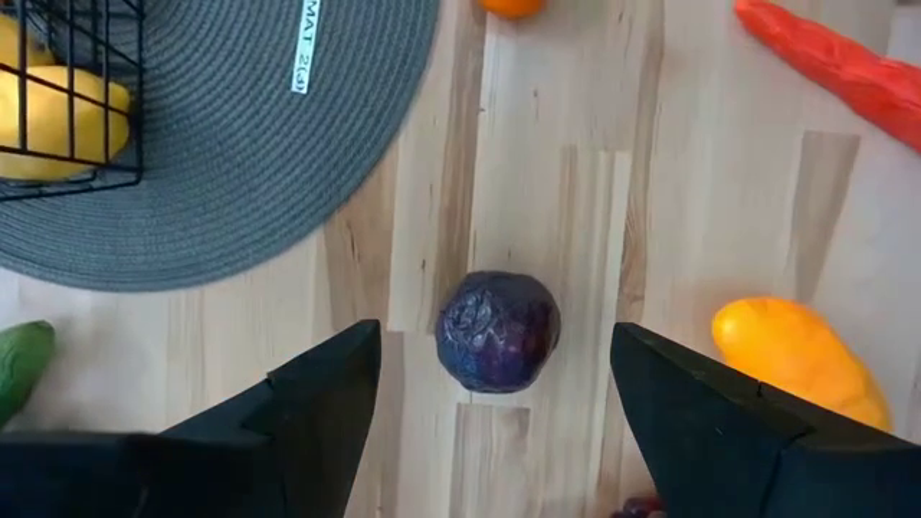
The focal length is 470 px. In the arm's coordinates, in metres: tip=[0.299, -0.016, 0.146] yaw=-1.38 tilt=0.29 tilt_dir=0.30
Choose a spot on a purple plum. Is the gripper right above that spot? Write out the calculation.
Purple plum: at (498, 330)
Where the gripper would land: (493, 288)
Gap right in the image ≈ 0.002 m
Gap up in the image ≈ -0.019 m
Image right, in the arm's axes = (cos(yaw), sin(yaw)) = (cos(-1.38), sin(-1.38)) = (0.190, -0.982)
Image up, in the arm's axes = (-sin(yaw), cos(yaw)) = (0.982, 0.190)
Move = gap right * image right + gap up * image up = 0.002 * (0.190, -0.982) + (-0.019) * (0.982, 0.190) = (-0.018, -0.006) m
Target = tip + move = (0.299, -0.016) + (-0.018, -0.006) = (0.281, -0.022) m
Distance to move = sqrt((-0.018)^2 + (-0.006)^2) = 0.019 m
Lined up (within 0.02 m)? 0.019 < 0.02, so yes
